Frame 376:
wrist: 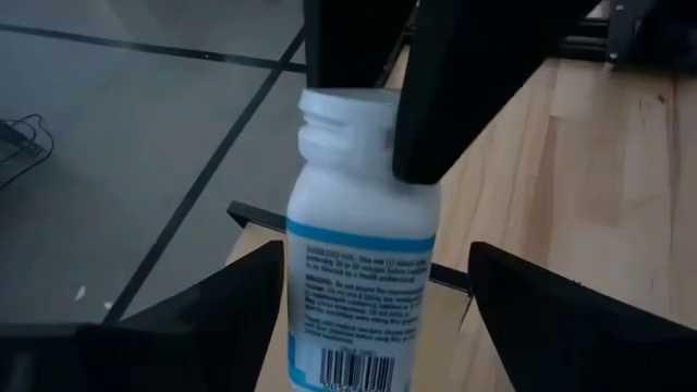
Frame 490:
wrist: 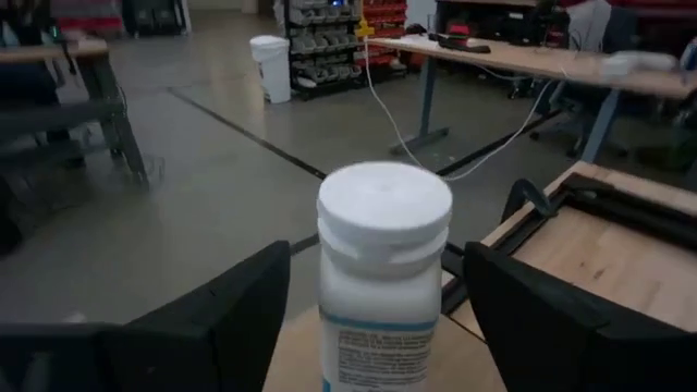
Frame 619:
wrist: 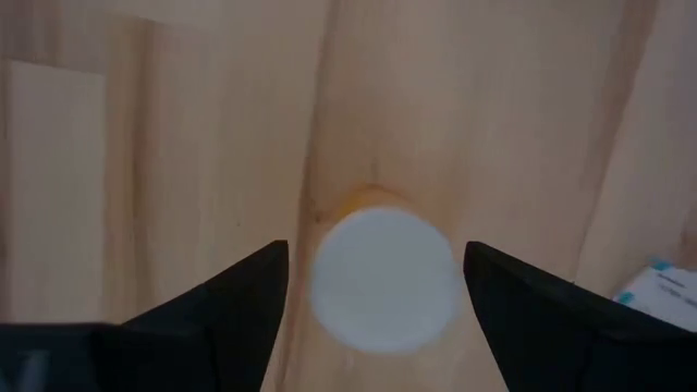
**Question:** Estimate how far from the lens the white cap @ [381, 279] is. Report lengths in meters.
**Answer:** Around 0.10 m.

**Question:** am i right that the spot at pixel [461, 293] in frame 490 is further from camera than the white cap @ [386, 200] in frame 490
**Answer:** Yes.

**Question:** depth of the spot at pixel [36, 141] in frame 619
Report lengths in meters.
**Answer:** Around 0.16 m.

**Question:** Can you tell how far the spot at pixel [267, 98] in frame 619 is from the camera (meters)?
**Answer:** Around 0.15 m.

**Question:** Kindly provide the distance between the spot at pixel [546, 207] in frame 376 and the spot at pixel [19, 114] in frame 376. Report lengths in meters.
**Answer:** Around 3.10 m.

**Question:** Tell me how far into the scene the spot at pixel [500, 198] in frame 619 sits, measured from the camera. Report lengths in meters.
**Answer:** Around 0.16 m.

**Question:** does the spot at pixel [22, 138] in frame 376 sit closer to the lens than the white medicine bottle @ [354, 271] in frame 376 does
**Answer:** No.

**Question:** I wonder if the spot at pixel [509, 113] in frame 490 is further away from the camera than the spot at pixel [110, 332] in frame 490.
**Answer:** Yes.

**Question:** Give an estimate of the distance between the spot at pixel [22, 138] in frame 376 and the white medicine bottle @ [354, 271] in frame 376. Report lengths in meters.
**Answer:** Around 2.88 m.

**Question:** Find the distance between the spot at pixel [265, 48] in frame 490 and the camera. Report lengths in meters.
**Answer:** Around 3.40 m.

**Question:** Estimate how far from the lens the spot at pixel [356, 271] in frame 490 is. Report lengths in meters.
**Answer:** Around 0.09 m.

